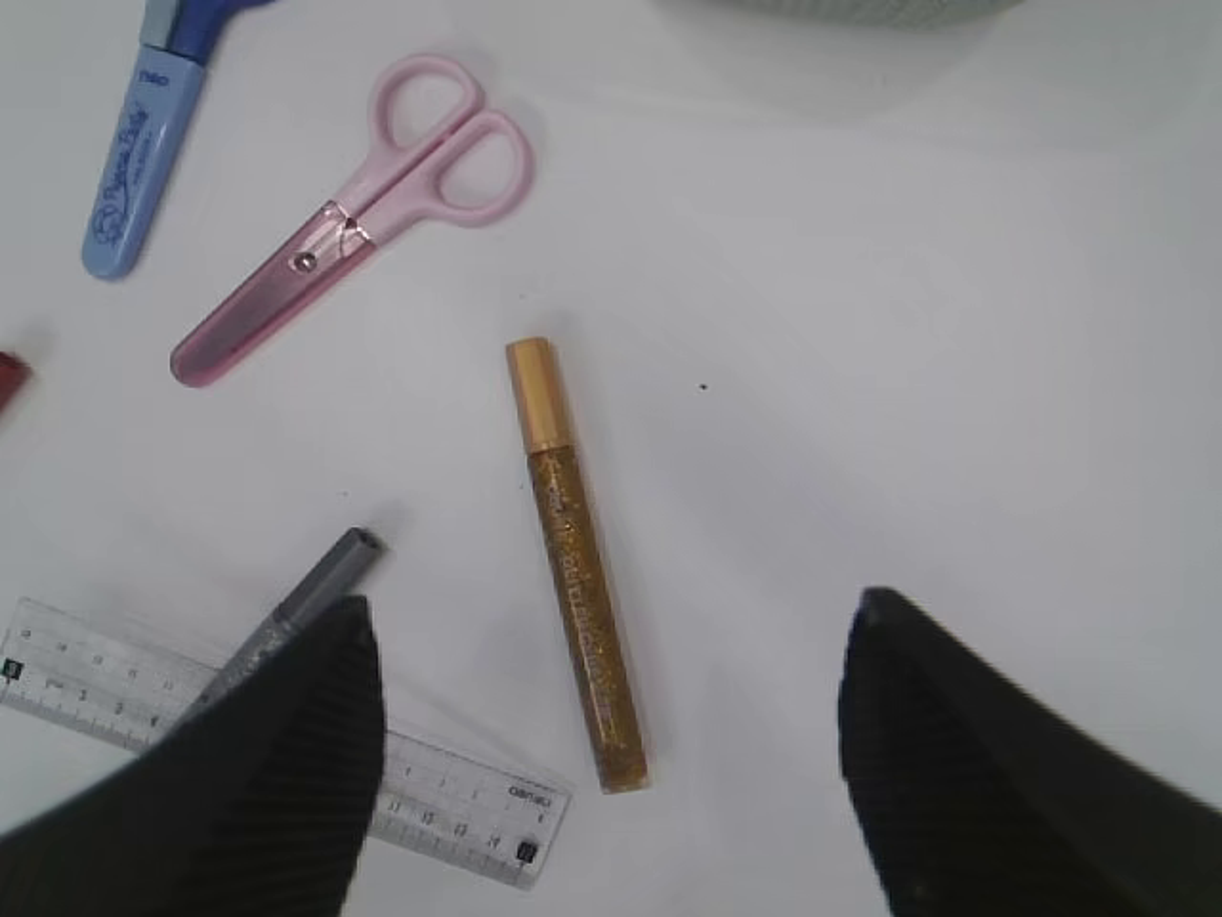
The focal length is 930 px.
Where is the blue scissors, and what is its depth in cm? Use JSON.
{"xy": [180, 33], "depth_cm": 27.4}
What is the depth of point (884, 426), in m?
0.269
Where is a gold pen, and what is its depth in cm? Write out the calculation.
Position in the image: (566, 520)
Edge pixels: (525, 341), (628, 790)
Size in pixels = √((628 − 525)² + (790 − 341)²) = 461 px
Real size ≈ 12.8 cm
Distance from the camera = focal length × real size / size in pixels = 930 × 12.8 / 461 = 25.8 cm
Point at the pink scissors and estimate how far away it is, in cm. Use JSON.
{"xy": [392, 191], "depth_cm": 27.3}
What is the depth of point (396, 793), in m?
0.270
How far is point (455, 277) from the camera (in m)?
0.276
